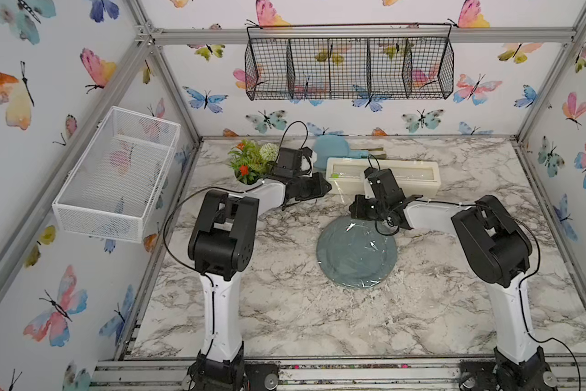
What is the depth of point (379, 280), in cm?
89.4
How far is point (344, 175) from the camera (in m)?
1.035
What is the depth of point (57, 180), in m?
0.616
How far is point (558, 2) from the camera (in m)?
0.910
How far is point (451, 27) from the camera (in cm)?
92.6
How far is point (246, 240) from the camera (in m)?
0.567
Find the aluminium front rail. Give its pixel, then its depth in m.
(104, 381), 0.765 m
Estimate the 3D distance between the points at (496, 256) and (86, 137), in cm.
79.9
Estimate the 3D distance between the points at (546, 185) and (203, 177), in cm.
113.6
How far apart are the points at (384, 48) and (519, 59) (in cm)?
42.4
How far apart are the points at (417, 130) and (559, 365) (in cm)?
78.7
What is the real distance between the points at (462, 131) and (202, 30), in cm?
91.9
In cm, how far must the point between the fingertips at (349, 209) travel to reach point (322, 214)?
8.4
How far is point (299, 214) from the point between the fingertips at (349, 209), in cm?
15.3
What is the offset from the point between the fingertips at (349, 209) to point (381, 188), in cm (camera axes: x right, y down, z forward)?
7.3, -7.1, -18.4
